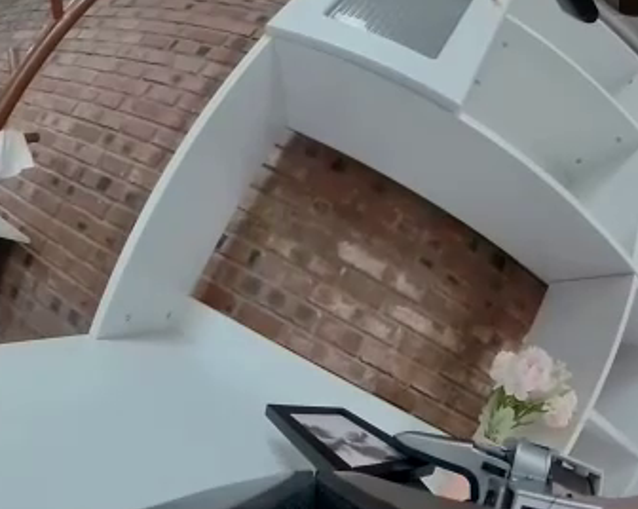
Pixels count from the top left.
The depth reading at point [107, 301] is 0.31 metres.
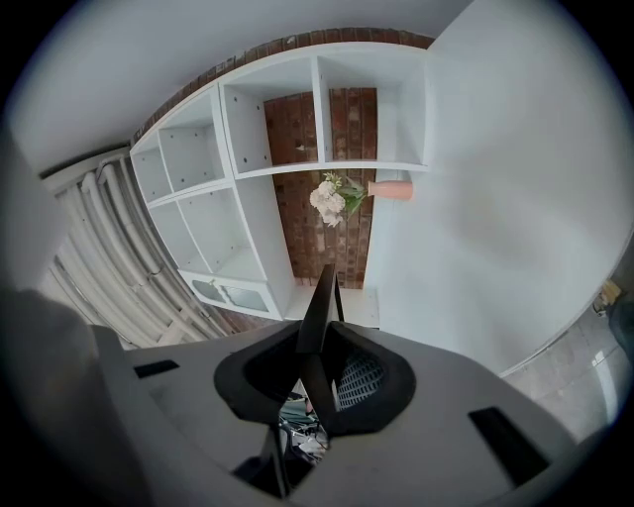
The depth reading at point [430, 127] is 0.22 metres.
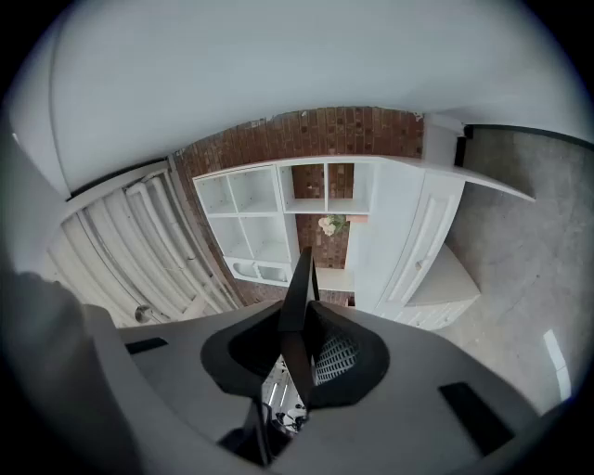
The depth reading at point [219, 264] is 1.73 metres.
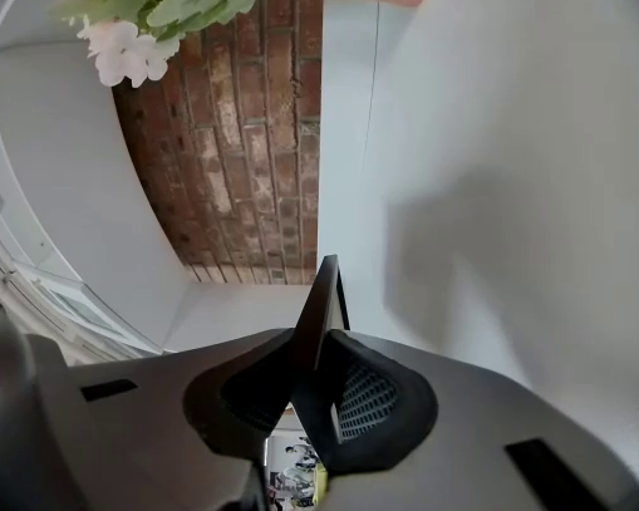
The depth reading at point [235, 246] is 0.53 metres.
